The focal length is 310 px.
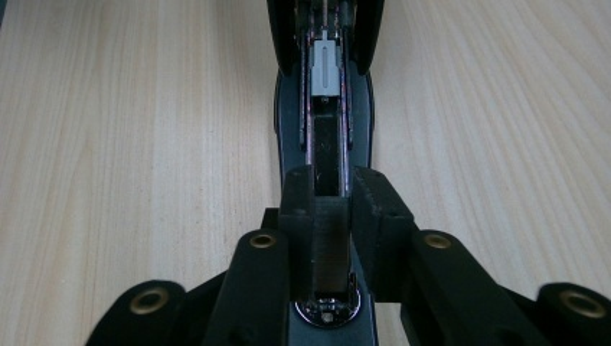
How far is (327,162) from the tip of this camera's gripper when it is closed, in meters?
0.01

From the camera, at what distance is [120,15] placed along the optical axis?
207mm

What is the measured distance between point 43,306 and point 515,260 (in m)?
0.23

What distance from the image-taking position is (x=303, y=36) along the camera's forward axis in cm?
14.4

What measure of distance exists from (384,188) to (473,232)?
0.09 metres

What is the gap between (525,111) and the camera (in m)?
0.17

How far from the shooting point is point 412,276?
0.231ft

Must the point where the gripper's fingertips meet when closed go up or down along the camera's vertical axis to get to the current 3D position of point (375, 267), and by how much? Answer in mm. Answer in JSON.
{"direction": "down", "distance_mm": 17}

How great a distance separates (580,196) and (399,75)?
0.11 metres

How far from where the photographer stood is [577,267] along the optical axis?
0.15 metres

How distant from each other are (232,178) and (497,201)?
0.14 meters

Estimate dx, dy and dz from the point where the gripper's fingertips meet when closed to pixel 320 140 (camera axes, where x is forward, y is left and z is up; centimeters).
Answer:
(1.0, 0.3, 1.9)

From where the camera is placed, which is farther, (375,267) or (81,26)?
(81,26)

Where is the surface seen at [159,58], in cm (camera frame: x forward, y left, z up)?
(19.5, 9.1, 7.1)

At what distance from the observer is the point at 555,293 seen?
57mm

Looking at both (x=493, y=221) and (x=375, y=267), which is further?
(x=493, y=221)

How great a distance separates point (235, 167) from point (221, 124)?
0.03m

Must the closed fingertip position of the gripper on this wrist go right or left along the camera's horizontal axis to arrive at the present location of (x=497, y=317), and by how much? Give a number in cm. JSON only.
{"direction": "right", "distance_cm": 2.2}

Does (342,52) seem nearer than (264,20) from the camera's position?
Yes

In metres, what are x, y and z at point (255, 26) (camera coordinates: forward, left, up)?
(0.200, 0.031, 0.093)

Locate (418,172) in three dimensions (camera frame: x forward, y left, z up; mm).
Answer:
(165, -60, 0)

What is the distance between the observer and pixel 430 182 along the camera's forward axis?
0.534ft

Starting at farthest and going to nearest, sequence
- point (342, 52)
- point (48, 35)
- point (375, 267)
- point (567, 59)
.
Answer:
point (48, 35), point (567, 59), point (342, 52), point (375, 267)

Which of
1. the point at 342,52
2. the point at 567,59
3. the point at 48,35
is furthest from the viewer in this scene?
the point at 48,35

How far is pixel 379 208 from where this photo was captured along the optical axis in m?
0.08

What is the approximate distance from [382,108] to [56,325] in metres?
0.20

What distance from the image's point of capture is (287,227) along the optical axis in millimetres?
75
